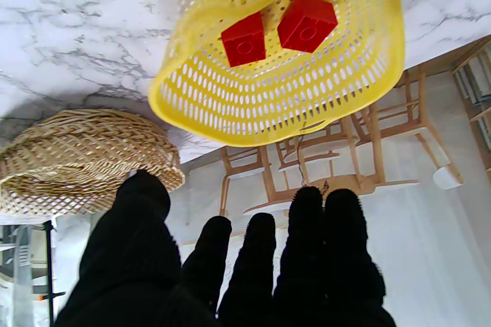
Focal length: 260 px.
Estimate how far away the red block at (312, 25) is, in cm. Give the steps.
Actual size ≈ 4.0 cm
Edge pixels: (281, 20), (333, 29)
Apparent size = sqrt((333 - 281)^2 + (29 - 20)^2) = 53 px
Depth = focal length * actual size / apparent size = 260 * 4.0 / 53 = 19.6 cm
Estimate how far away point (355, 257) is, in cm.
10.6
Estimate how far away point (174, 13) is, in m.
0.19
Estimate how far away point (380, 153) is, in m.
0.61
